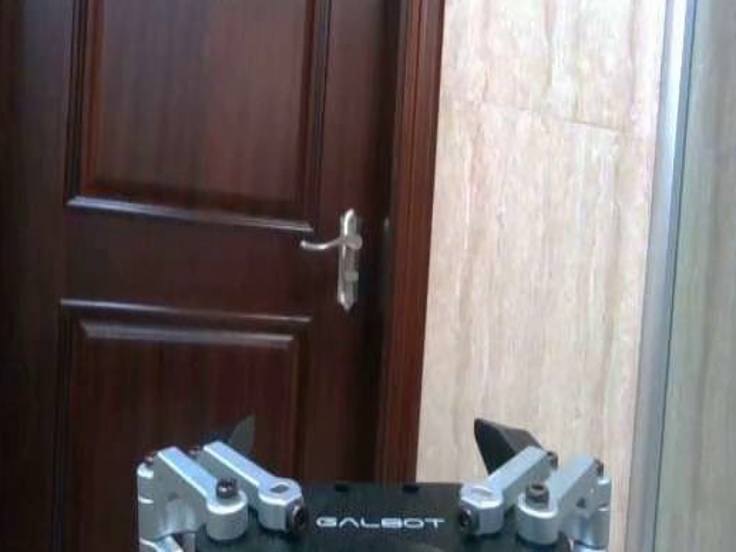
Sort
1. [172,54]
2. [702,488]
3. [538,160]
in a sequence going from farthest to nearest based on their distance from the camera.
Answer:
[702,488], [538,160], [172,54]

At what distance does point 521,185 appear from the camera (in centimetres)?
90.2

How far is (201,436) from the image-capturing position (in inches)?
33.36

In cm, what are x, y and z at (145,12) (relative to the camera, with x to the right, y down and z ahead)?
(-39.8, -35.5, 80.2)

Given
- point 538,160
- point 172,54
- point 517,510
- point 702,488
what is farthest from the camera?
point 702,488

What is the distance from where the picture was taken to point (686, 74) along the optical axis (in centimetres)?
97.7

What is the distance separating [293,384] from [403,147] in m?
0.395

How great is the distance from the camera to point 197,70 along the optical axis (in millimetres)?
829

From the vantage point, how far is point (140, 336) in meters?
0.811

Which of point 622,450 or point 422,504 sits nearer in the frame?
point 422,504

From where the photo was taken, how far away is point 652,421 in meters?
0.960

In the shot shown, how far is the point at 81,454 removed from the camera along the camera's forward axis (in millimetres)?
791

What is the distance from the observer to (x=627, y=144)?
3.170ft

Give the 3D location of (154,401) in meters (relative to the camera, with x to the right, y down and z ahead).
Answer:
(-0.392, 0.173, 0.822)

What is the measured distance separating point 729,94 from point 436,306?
743 millimetres

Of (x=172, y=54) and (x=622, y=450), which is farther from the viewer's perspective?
(x=622, y=450)

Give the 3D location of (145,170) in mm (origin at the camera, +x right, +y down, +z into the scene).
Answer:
(-401, -143, 808)

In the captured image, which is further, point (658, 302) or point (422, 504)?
point (658, 302)

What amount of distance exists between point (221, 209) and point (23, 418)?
436 millimetres

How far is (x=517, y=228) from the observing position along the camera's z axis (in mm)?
901

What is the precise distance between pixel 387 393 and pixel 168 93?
56.7cm

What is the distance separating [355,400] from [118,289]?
466mm

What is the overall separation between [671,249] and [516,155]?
37.0cm
